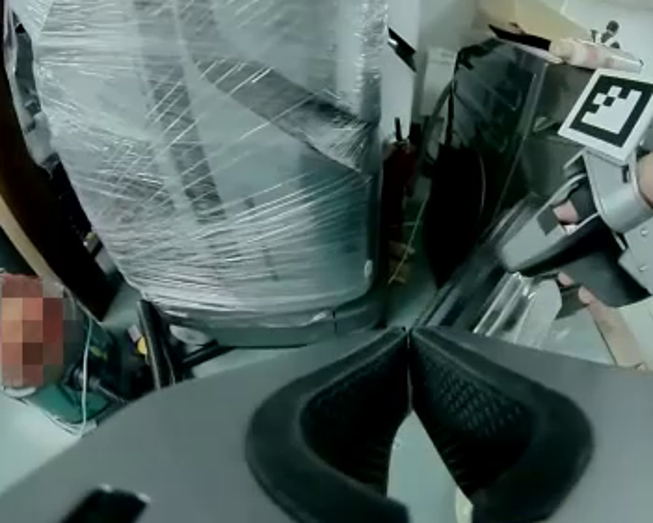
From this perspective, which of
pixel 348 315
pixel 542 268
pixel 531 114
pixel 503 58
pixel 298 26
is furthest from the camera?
pixel 348 315

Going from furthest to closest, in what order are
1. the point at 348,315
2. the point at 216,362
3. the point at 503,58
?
the point at 216,362
the point at 348,315
the point at 503,58

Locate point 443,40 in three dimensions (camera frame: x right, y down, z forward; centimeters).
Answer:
(64.4, -130.1, 121.6)

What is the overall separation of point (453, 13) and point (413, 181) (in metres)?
1.135

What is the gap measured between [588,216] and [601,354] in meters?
1.087

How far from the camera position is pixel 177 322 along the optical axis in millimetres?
823

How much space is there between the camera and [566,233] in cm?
15.4

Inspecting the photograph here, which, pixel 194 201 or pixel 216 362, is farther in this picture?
pixel 216 362

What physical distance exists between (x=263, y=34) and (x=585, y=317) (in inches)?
52.79

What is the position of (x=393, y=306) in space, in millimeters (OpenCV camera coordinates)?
(232, 165, 997)

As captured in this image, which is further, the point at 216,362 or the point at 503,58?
the point at 216,362

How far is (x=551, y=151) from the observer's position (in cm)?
36.8

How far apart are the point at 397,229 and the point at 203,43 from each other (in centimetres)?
98.1

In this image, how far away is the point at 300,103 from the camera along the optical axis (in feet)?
1.222

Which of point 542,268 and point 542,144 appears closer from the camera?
point 542,268

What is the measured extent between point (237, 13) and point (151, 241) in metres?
0.446

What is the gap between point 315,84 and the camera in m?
0.359

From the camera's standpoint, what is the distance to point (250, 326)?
0.792 m

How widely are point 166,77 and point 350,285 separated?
1.843 ft

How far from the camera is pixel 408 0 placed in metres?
0.775

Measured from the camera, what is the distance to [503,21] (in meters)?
0.732

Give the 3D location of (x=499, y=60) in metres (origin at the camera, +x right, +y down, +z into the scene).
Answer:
(0.350, -0.415, 0.409)

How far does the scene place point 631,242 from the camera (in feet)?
0.374
